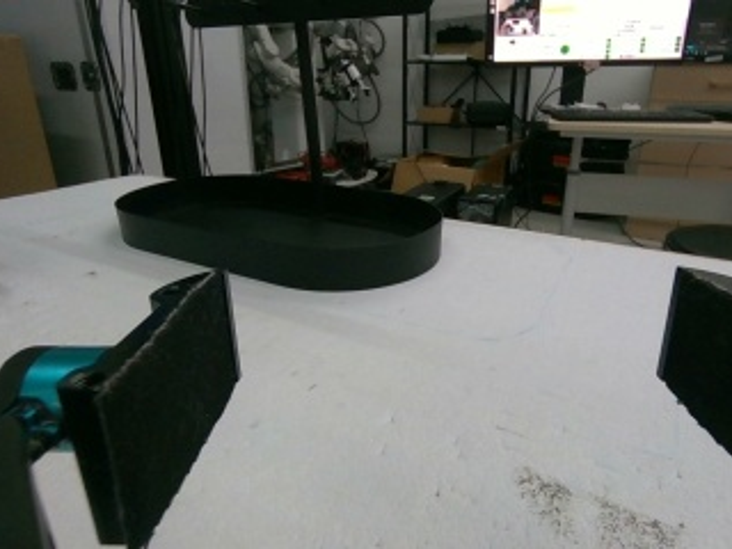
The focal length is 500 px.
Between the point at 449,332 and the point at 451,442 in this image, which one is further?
the point at 449,332

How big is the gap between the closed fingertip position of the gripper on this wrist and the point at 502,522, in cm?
9.0

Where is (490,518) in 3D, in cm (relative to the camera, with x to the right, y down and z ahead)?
(4.1, 7.9, 15.9)

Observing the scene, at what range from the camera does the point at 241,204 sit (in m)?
0.524

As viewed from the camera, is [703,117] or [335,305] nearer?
[335,305]

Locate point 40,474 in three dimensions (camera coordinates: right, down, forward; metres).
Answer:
(-0.117, 0.072, 0.185)

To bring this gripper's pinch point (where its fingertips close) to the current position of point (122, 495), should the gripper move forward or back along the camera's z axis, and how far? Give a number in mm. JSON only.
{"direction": "back", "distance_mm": 47}

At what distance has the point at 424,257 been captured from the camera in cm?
34.3

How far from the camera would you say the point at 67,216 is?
0.511 meters

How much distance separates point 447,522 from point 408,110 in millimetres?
3350

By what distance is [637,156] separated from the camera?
2422mm

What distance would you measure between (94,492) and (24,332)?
27.0 cm

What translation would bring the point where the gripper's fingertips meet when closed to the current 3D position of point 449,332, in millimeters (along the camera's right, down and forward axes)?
(31, 26, 161)

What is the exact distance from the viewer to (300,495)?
0.561 ft

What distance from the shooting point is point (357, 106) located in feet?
11.178

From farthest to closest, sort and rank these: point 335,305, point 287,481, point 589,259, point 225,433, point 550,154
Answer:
point 550,154 → point 589,259 → point 335,305 → point 225,433 → point 287,481

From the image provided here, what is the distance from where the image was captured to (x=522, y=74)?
9.548 ft

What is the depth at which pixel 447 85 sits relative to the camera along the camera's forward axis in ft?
10.499

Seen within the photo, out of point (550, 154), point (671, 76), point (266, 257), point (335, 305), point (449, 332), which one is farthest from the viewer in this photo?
point (550, 154)

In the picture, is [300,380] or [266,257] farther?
[266,257]

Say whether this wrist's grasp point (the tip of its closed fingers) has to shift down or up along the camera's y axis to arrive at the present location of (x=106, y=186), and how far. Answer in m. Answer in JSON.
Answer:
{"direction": "up", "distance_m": 0.116}

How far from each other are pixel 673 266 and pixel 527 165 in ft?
8.513

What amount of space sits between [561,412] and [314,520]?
0.362 feet

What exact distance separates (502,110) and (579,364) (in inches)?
112.20

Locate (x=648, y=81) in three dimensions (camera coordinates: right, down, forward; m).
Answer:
(1.465, -1.002, 2.478)

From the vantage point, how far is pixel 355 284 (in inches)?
12.83

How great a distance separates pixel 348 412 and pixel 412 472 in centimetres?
4.3
